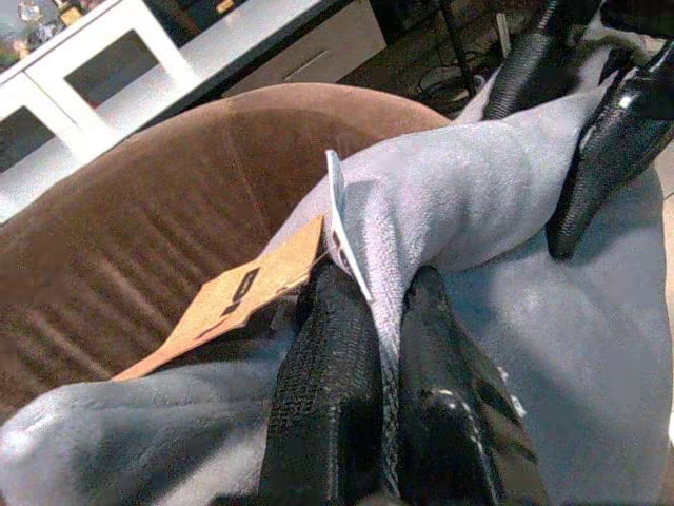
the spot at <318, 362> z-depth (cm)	6.3
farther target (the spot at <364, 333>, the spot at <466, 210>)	spot at <466, 210>
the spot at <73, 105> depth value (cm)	110.8
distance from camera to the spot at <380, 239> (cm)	7.7
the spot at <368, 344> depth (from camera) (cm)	6.5
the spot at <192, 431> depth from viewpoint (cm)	6.6
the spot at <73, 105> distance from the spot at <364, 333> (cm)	131.4
